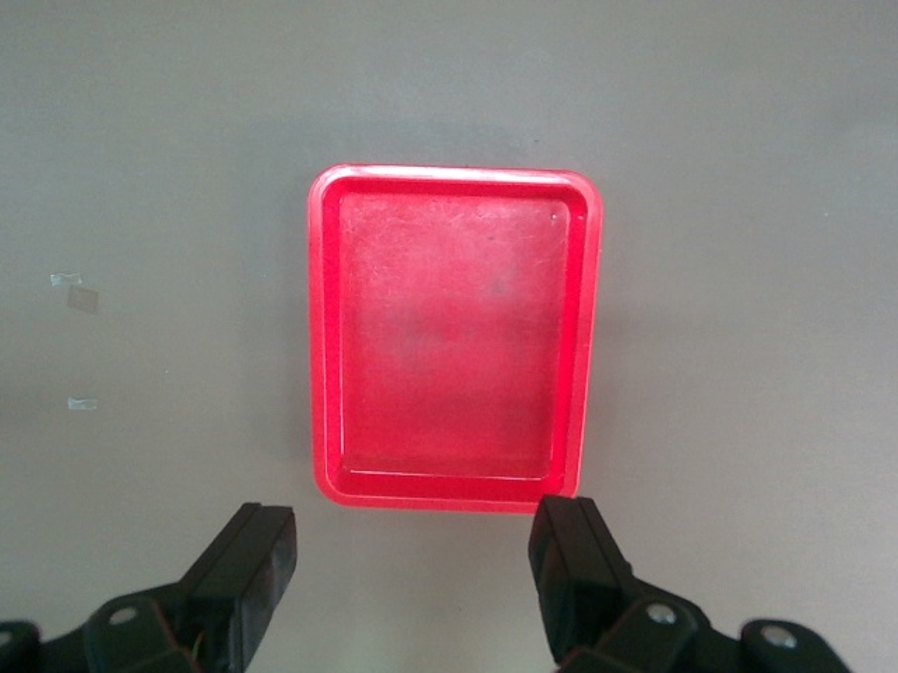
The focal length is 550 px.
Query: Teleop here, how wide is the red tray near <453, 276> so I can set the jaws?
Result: Approximately 26.2 centimeters.
